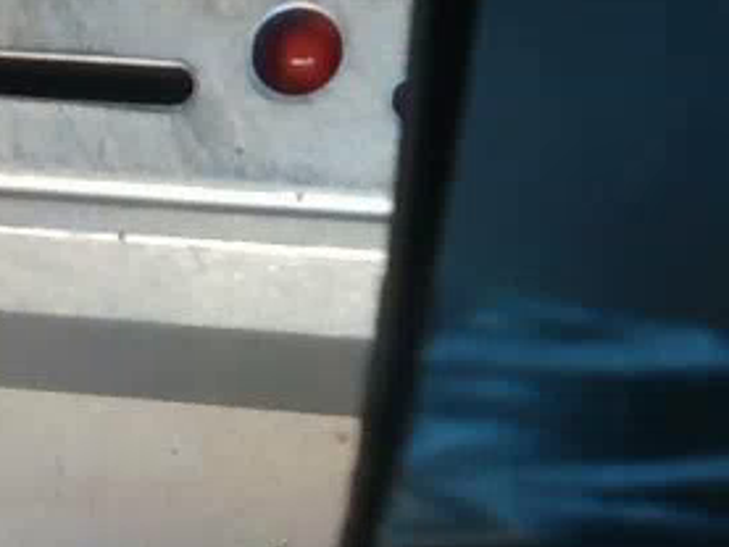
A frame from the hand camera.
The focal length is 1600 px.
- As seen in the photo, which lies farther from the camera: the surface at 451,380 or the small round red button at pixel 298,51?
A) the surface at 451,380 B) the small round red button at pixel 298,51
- B) the small round red button at pixel 298,51
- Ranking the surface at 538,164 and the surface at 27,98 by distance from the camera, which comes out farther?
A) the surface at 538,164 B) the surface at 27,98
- B) the surface at 27,98
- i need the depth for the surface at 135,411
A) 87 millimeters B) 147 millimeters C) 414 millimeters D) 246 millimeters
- D) 246 millimeters
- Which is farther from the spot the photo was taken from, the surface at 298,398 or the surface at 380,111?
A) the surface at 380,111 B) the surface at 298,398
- B) the surface at 298,398
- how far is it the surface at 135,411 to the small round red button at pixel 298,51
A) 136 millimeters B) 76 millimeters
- B) 76 millimeters
